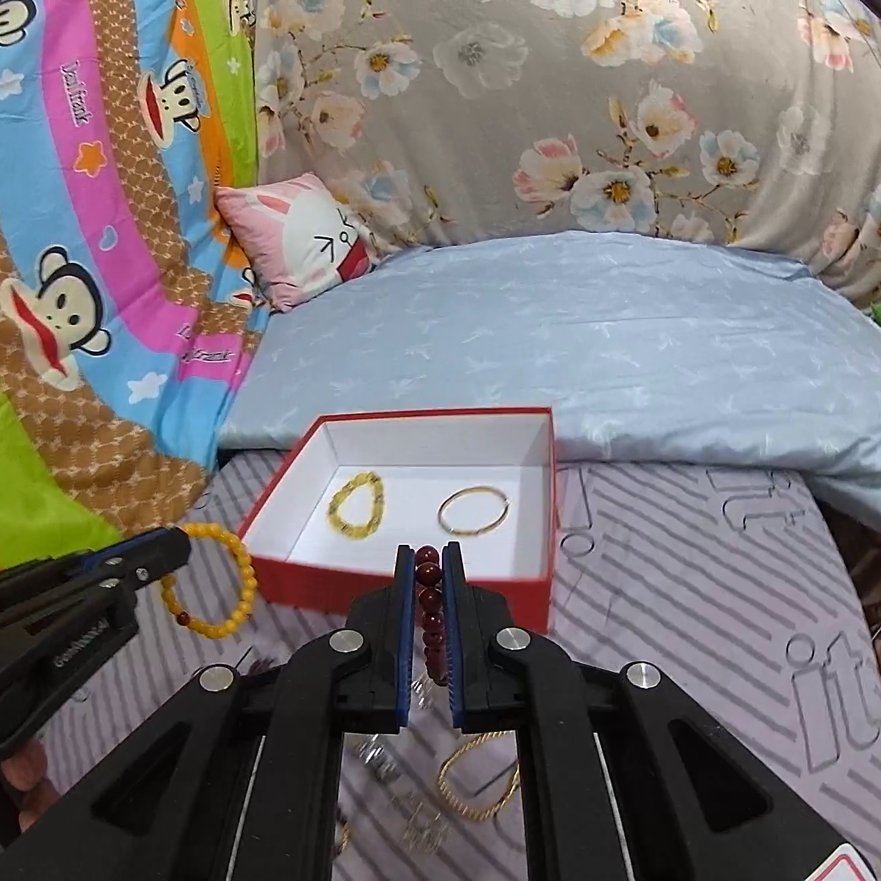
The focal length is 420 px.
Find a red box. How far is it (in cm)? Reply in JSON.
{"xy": [425, 454], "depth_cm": 41.9}
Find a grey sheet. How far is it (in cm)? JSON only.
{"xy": [715, 576], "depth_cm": 25.7}
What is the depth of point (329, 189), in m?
0.993
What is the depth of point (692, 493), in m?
0.325
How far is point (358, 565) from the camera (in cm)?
33.9
